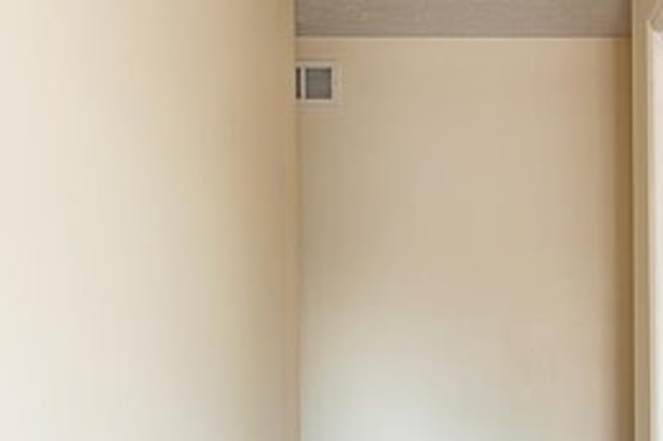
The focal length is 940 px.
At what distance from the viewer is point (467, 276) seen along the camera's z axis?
4.13 meters

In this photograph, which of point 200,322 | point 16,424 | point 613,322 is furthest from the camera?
point 613,322

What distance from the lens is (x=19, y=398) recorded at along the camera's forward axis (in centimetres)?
137

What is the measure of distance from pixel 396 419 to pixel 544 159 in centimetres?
132

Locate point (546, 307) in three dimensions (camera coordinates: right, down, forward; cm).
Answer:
(94, 37, 406)

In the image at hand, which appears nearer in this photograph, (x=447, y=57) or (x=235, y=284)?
(x=235, y=284)

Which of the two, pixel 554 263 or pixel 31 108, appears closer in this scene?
pixel 31 108

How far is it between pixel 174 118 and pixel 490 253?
230 cm

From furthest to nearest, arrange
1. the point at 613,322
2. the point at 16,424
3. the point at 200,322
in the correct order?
the point at 613,322 → the point at 200,322 → the point at 16,424

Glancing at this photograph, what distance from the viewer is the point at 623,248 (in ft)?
13.2

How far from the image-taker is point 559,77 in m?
4.14

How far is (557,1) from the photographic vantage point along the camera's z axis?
12.1 feet

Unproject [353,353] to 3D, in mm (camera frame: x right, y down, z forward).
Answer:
(99, 585, 4188)

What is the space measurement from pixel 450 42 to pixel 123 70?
8.56 ft

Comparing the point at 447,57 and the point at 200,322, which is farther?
the point at 447,57

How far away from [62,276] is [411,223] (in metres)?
2.77

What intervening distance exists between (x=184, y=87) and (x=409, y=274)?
7.11ft

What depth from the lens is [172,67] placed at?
2.09m

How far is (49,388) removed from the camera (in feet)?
4.81

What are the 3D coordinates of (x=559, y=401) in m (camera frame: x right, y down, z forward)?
(1.00, 0.79, 4.02)

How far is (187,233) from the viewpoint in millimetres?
2137

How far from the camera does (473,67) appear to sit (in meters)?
4.21

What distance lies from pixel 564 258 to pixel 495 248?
0.31 m
